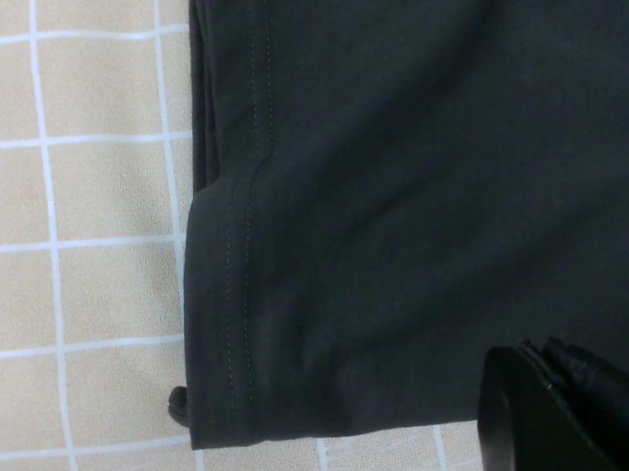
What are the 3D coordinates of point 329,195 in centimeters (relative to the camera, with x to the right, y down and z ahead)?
(0.6, -1.5, 22.3)

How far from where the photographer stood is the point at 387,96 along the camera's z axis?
8.80 inches

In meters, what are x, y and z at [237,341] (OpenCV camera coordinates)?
(-0.028, 0.039, 0.216)

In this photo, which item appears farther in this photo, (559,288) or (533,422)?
(559,288)

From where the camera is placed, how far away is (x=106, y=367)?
22.7 centimetres

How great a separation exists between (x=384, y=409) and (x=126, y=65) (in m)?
0.164

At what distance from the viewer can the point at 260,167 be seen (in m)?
0.221

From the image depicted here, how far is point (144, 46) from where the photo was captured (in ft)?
0.750

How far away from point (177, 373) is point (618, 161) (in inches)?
7.51

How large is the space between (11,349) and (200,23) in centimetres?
14.3

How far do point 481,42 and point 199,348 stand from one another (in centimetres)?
15.7

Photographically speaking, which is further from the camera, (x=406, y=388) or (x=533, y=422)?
(x=406, y=388)

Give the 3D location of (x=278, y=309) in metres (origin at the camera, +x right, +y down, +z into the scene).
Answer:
(-0.013, 0.027, 0.218)

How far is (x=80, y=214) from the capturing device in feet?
0.742

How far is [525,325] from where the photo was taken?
229 mm

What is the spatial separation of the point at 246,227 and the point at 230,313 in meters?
0.032

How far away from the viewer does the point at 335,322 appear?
22.0 centimetres

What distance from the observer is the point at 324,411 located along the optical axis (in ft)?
0.720

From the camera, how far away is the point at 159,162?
0.230 metres

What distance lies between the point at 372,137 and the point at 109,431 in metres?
0.152
